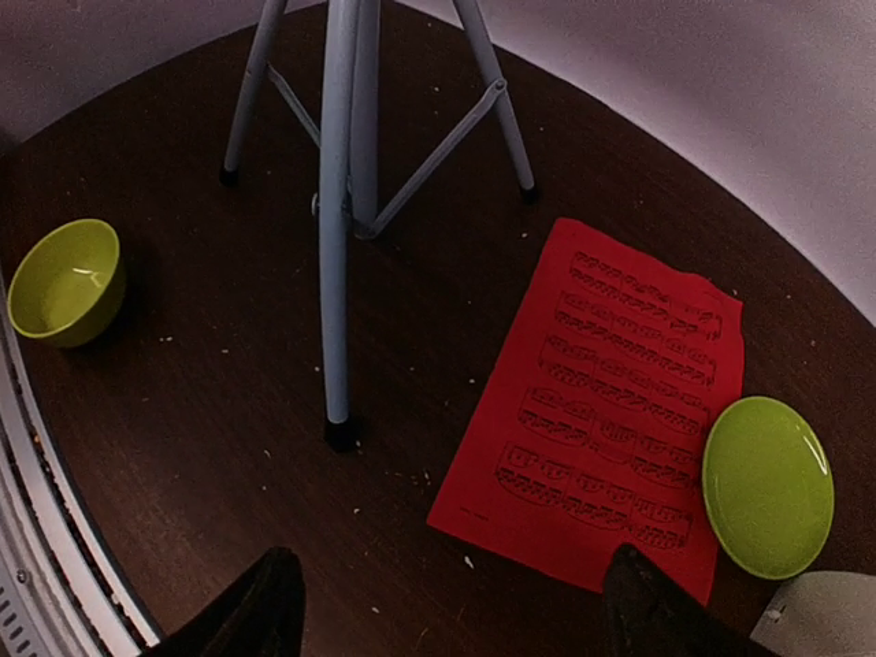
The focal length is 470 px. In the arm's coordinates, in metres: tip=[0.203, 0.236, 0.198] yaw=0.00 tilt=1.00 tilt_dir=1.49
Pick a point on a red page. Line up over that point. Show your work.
Red page: at (579, 459)
Where the gripper would land: (416, 587)
Gap right in the picture ≈ 0.111 m
Gap up in the picture ≈ 0.083 m
Picture right, in the arm's axes = (cos(yaw), sin(yaw)) = (cos(0.00), sin(0.00)) = (1.000, 0.000)
Picture up, in the arm's axes = (-sin(yaw), cos(yaw)) = (0.000, 1.000)
Move = gap right · picture right + gap up · picture up = 0.111 · (1.000, 0.000) + 0.083 · (0.000, 1.000) = (0.111, 0.083) m
New position = tip + move = (0.203, 0.236) + (0.111, 0.083) = (0.314, 0.319) m
Distance to move = √(0.111² + 0.083²) = 0.139 m
Lined up already (within 0.02 m)? 0.139 ≥ 0.02, so no
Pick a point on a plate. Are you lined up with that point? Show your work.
Plate: at (768, 482)
Where the gripper would land: (416, 587)
Gap right in the picture ≈ 0.280 m
Gap up in the picture ≈ 0.050 m
Picture right, in the arm's axes = (cos(yaw), sin(yaw)) = (cos(0.00), sin(0.00)) = (1.000, 0.000)
Picture up, in the arm's axes = (-sin(yaw), cos(yaw)) = (0.000, 1.000)
Move = gap right · picture right + gap up · picture up = 0.280 · (1.000, 0.000) + 0.050 · (0.000, 1.000) = (0.280, 0.050) m
New position = tip + move = (0.203, 0.236) + (0.280, 0.050) = (0.483, 0.286) m
Distance to move = √(0.280² + 0.050²) = 0.284 m
Lined up (within 0.02 m)? 0.284 ≥ 0.02, so no
